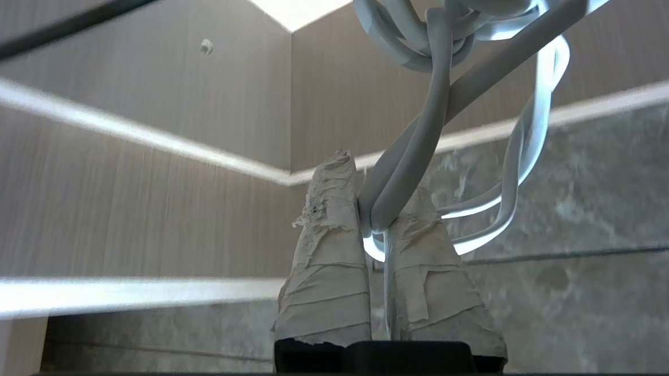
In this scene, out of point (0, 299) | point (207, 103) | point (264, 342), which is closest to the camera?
point (0, 299)

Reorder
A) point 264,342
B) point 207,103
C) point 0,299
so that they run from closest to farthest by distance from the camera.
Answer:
point 0,299 → point 207,103 → point 264,342

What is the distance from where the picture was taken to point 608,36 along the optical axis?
16.6 cm

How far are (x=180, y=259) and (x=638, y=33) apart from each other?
0.827ft

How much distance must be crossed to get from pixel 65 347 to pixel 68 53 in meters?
0.743

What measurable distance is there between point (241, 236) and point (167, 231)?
0.053 metres

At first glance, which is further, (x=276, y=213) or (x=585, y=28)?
(x=276, y=213)

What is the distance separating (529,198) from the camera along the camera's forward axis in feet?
0.929

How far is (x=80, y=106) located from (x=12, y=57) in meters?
0.029

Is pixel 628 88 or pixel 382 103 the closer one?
pixel 628 88

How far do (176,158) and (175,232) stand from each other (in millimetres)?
43

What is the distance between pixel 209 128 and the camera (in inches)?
8.64

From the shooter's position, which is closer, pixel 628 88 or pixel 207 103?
pixel 628 88

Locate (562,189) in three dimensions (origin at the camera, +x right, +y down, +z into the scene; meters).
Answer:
(0.169, 0.001, 0.270)

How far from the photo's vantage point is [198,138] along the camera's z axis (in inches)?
8.38

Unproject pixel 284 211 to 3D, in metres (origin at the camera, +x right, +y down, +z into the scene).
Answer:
(-0.039, 0.018, 0.282)

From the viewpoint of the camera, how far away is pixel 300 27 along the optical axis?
288 millimetres

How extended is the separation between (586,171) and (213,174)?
261 millimetres

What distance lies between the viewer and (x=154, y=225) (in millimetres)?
199

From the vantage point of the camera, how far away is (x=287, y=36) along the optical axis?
288 mm

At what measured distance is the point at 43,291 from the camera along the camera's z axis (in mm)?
156

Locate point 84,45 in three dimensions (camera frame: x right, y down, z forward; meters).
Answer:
(-0.116, -0.066, 0.168)

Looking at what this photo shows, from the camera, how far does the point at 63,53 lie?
16.1 centimetres
